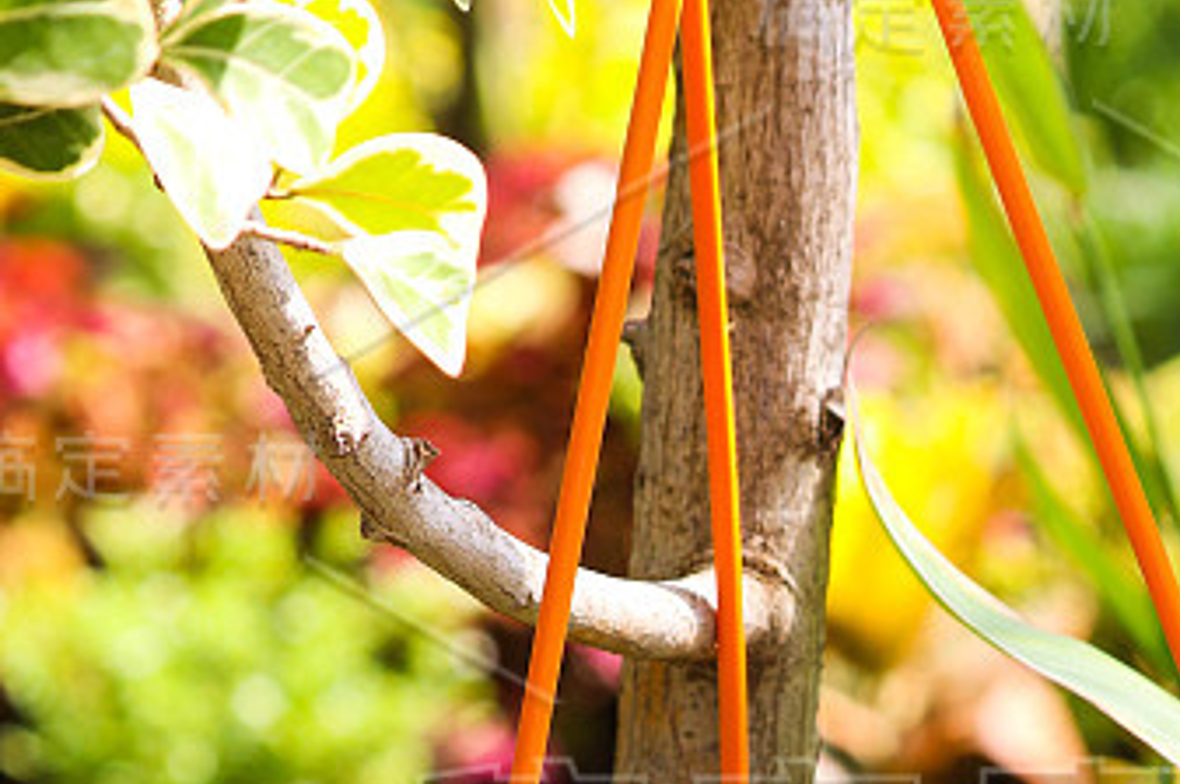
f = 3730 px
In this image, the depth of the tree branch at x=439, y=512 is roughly 86.9 cm.
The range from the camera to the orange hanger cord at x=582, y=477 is 84.0 cm.
